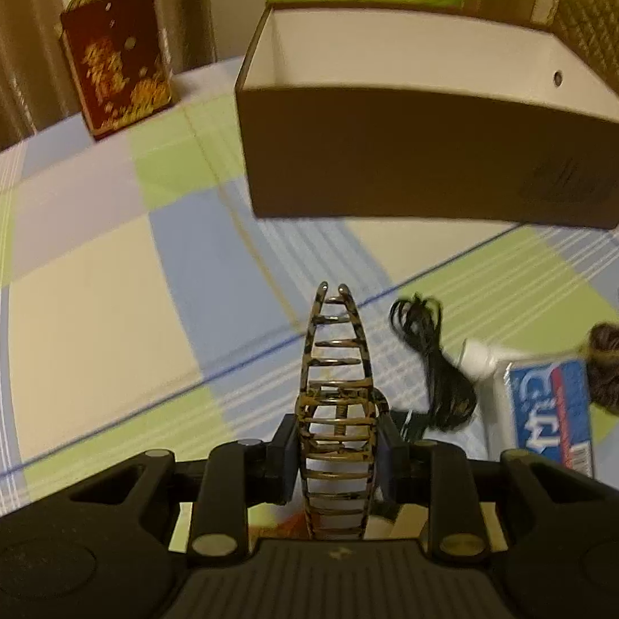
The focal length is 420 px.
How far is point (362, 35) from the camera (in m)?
0.396
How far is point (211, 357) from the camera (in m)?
0.262
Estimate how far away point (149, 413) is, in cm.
23.9
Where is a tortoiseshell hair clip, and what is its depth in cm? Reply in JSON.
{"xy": [337, 391], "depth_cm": 14.6}
